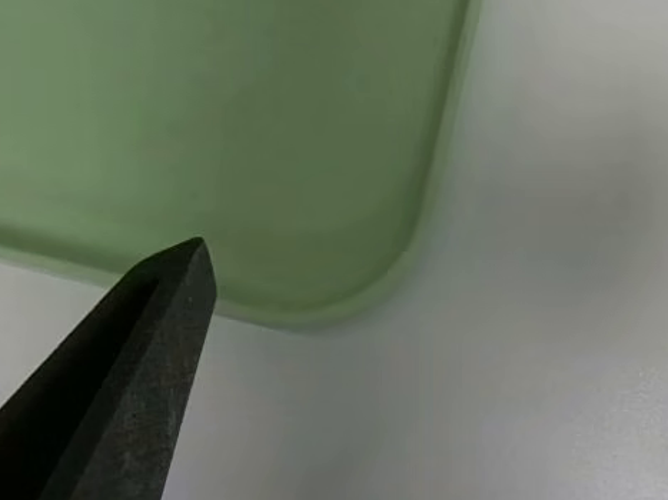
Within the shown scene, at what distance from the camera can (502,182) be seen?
23.4cm

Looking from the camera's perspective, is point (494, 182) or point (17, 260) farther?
point (17, 260)

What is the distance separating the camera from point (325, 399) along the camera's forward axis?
9.46 inches

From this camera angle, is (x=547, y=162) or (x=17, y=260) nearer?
(x=547, y=162)

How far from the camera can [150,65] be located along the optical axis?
253 millimetres

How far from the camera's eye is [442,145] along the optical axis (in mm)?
237

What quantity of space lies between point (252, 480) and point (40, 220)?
0.087 metres

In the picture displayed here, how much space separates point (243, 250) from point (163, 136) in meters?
0.036

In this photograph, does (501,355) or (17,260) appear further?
(17,260)

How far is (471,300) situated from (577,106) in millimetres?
56

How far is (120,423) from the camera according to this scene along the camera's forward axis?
96mm

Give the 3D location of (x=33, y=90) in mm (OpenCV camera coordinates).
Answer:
(-76, -41, 259)

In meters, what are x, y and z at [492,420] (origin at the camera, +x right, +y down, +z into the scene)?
(0.040, 0.043, 0.231)

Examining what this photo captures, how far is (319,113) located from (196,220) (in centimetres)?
4.2

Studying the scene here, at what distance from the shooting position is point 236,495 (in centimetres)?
24.4

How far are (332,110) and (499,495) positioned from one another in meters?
0.107

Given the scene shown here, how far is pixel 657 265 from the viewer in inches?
8.85

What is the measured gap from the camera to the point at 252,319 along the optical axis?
0.244 metres

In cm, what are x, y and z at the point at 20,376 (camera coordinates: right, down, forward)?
(-8.0, 3.4, 25.7)

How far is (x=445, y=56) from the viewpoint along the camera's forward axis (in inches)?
9.36

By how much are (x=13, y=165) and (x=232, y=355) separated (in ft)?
0.248
